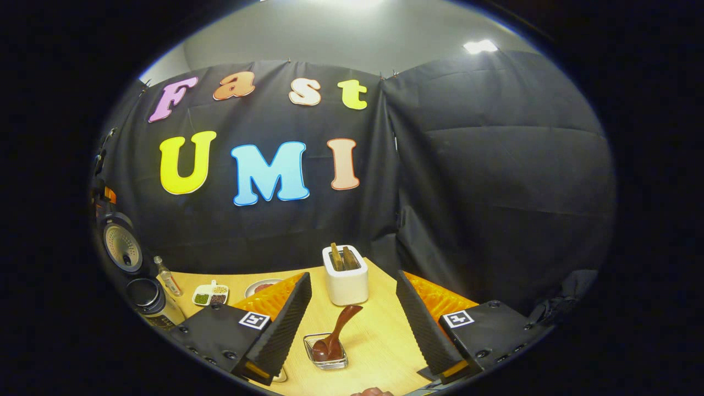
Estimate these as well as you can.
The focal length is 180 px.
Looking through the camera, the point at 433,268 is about 32.3 inches away.
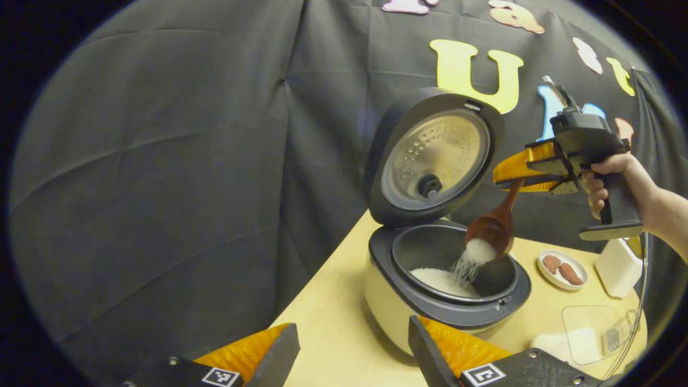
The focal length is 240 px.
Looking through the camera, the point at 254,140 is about 29.0 inches away.
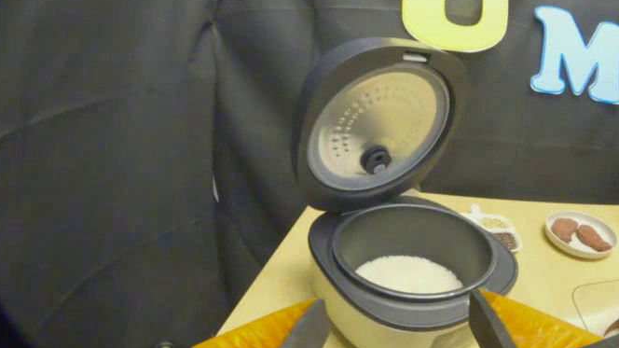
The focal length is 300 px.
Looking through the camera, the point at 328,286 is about 13.3 inches away.
